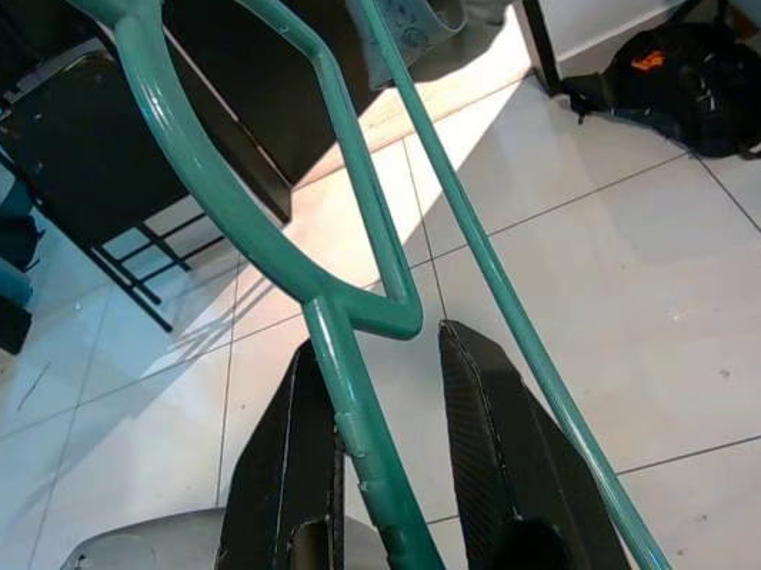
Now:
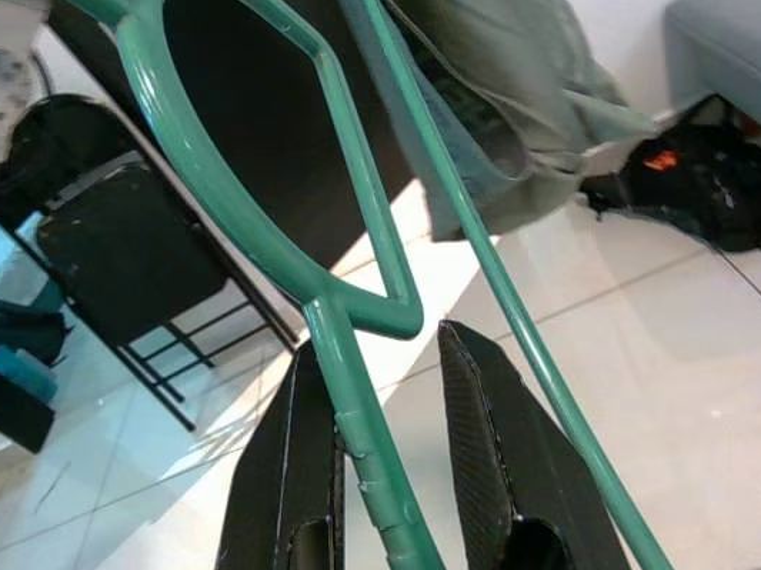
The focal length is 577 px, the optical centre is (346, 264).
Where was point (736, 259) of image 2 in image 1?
[713, 164]
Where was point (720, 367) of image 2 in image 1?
[686, 271]
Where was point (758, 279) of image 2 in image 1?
[733, 184]
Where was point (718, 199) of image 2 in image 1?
[702, 103]
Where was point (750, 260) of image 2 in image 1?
[726, 166]
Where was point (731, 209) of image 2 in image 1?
[714, 113]
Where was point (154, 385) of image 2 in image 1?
[130, 286]
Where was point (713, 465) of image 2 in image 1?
[670, 361]
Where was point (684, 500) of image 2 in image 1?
[640, 394]
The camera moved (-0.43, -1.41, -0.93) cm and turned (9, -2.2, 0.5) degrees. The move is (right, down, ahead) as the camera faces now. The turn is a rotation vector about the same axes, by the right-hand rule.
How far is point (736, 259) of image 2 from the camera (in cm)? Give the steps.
Match in image 1: (713, 164)
Lens distortion: small
With the camera's turn undone = (713, 164) rotated by (-9, 2.2, -0.5) degrees = (738, 251)
Shift in y = 251 - 259 = -8 px, too small to triangulate
Estimated depth ≈ 95.9 cm
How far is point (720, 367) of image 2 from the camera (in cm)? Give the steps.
Match in image 1: (686, 271)
Lens distortion: small
With the camera's turn undone = (686, 271) rotated by (-9, 2.2, -0.5) degrees = (722, 361)
Shift in y = 361 - 367 = -6 px, too small to triangulate
Estimated depth ≈ 88.5 cm
